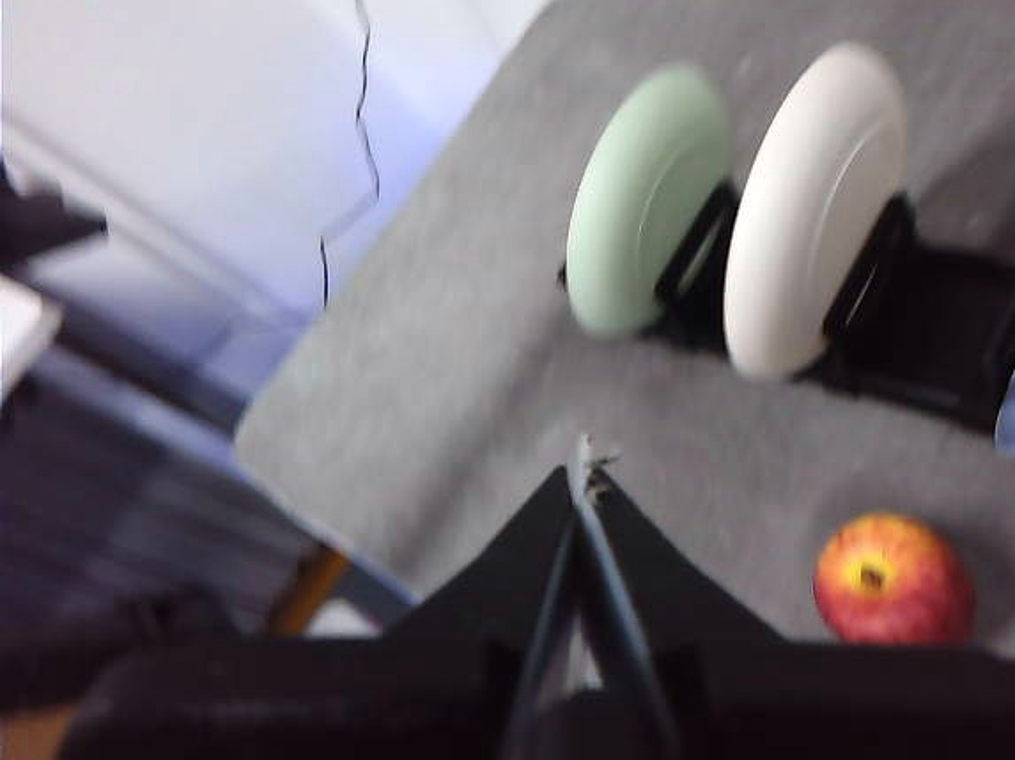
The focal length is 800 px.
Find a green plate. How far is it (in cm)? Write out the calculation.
Position in the image: (647, 195)
Edges: (579, 321), (705, 75)
Size in the image = √((705 - 579)² + (321 - 75)²) = 276 px
Real size ≈ 18.7 cm
Distance from the camera = focal length × real size / size in the image = 800 × 18.7 / 276 = 54.2 cm
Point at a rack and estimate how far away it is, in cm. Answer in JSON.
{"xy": [939, 309], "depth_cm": 51.2}
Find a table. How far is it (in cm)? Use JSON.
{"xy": [463, 424], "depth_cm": 71.6}
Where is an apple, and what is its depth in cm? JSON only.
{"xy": [890, 580], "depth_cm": 38.1}
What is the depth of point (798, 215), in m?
0.412
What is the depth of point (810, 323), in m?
0.478
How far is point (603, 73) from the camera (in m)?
0.921
